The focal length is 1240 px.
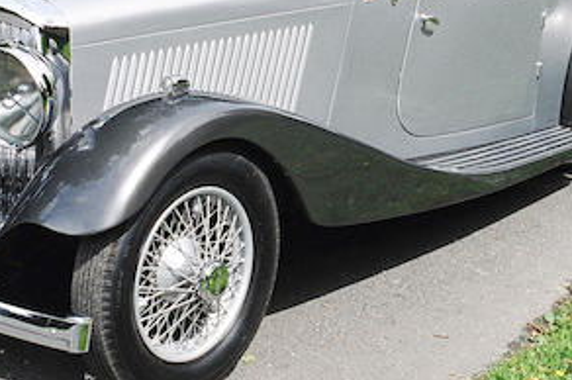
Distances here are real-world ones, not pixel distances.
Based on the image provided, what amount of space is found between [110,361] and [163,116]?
759mm

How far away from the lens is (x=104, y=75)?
13.5 ft

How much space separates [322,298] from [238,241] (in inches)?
35.5

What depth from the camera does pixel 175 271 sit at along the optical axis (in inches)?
155

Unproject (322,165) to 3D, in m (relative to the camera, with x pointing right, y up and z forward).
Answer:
(0.13, 0.09, 4.32)

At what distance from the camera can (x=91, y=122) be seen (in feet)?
12.8

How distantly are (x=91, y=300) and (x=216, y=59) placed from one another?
1.14 meters

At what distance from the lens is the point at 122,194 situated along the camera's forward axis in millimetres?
3606

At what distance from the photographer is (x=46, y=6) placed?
13.2 ft

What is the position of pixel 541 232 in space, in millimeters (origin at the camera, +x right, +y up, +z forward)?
(1180, -192, 5816)

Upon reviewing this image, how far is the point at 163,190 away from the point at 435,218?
242cm

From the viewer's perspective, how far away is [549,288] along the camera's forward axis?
514cm

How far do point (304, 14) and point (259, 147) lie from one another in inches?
32.2

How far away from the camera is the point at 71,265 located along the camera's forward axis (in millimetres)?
4274

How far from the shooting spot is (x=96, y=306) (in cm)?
369

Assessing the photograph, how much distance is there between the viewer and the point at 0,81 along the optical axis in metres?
3.95

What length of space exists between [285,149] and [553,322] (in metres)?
1.32

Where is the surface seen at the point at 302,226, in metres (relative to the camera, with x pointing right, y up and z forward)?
(0.07, -0.16, 5.54)
